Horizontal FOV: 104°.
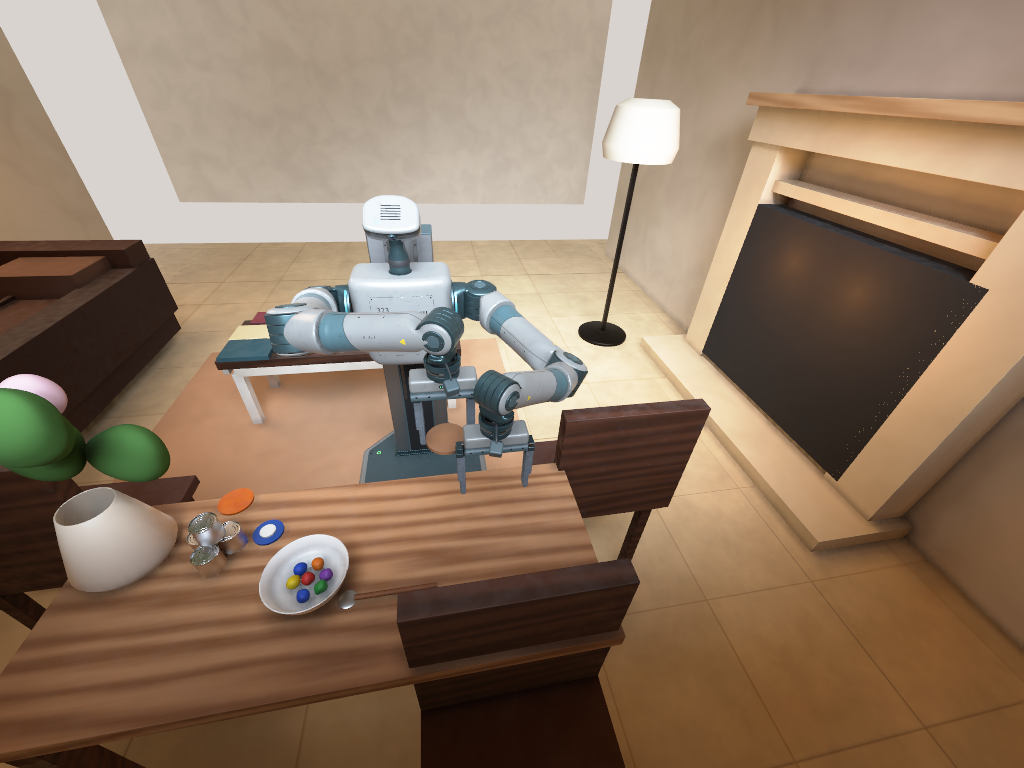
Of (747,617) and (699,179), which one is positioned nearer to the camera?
(747,617)

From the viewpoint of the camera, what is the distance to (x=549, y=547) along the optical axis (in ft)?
3.338

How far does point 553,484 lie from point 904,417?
5.381 ft

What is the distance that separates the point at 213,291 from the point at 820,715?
4870mm

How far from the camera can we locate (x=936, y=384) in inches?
62.79

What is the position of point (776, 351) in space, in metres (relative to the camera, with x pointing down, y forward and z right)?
(-0.188, 2.342, 1.532)

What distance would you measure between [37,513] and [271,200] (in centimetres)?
673.3

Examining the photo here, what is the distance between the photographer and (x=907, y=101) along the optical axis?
1556 millimetres

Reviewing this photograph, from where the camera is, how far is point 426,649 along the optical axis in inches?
29.82

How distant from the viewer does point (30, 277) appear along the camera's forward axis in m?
2.240

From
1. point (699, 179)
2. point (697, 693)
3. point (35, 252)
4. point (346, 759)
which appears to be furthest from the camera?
point (699, 179)

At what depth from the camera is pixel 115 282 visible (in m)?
2.404

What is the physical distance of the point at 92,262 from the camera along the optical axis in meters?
2.427

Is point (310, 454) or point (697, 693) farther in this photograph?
point (310, 454)

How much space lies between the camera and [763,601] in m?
1.654

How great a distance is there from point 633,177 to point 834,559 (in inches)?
94.85

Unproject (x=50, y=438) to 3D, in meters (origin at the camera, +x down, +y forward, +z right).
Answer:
(0.090, 0.665, -0.759)

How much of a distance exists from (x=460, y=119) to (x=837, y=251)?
5.847 meters

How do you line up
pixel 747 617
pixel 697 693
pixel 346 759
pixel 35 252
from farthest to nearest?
pixel 35 252
pixel 747 617
pixel 697 693
pixel 346 759

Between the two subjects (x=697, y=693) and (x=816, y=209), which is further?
(x=816, y=209)

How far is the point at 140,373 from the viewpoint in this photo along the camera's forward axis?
8.805 ft

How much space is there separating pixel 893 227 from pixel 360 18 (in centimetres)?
650.0

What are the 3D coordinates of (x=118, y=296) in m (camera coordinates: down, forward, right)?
(-0.522, 2.413, -2.349)
